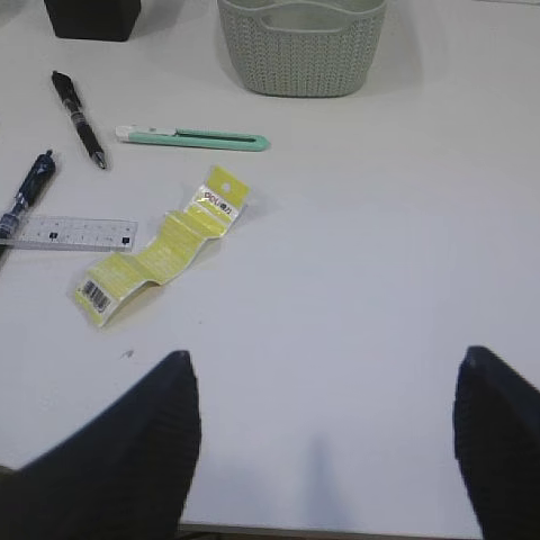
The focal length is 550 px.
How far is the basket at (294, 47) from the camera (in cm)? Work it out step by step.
True span ≈ 13.2 cm
Opposite edges: (228, 48), (376, 48)
Apparent span = 376 - 228 = 148 px
Depth = focal length · true span / apparent span = 550 · 13.2 / 148 = 49.1 cm
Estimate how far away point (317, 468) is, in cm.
32.6
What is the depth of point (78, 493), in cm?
6.8
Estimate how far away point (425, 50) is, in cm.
59.8
